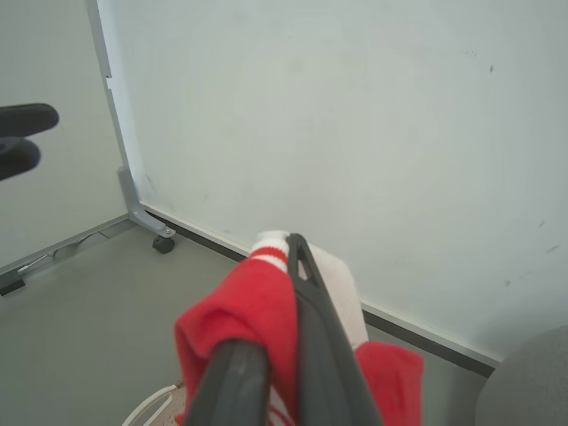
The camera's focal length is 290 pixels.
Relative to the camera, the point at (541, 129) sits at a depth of 39.3 cm.
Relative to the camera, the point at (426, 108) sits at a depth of 46.8 cm.
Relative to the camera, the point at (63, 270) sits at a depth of 84.2 cm.
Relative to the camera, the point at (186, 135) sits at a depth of 81.5 cm.
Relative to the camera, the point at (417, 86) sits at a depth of 46.5 cm.
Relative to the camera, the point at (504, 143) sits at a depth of 42.5 cm.
